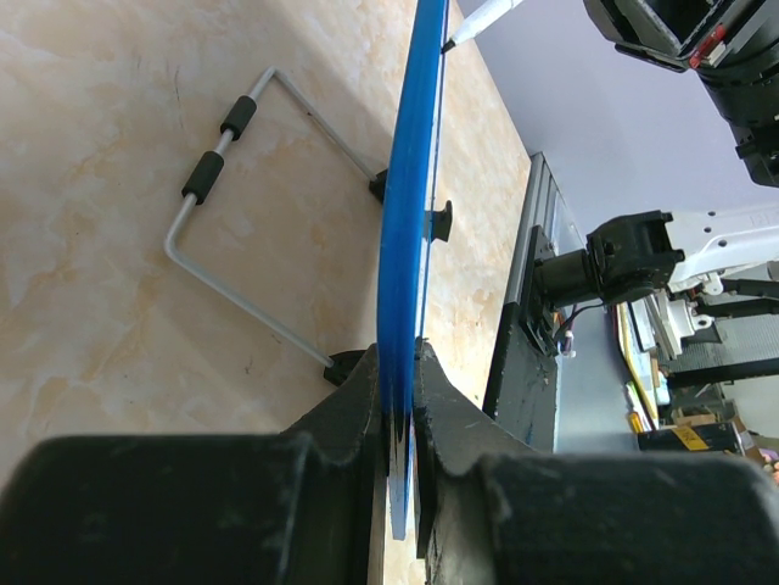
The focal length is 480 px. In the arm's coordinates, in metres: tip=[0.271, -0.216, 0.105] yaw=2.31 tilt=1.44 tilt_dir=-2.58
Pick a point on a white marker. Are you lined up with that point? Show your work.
White marker: at (471, 29)
Where the gripper would land, going straight down: (225, 402)
Error right in the image: about 0.008 m
Error up in the image: about 0.143 m
Image right, in the arm's axes = (cos(yaw), sin(yaw)) = (cos(2.31), sin(2.31)) = (-0.674, 0.739)
Image up, in the arm's axes = (-sin(yaw), cos(yaw)) = (-0.739, -0.674)
Move = error right * image right + error up * image up = 0.008 * (-0.674, 0.739) + 0.143 * (-0.739, -0.674) = (-0.111, -0.090) m
Goal = tip + move = (0.271, -0.216) + (-0.111, -0.090) = (0.160, -0.306) m
Distance to move = sqrt((-0.111)^2 + (-0.090)^2) = 0.143 m
Lined up (within 0.02 m)? 0.143 >= 0.02, so no
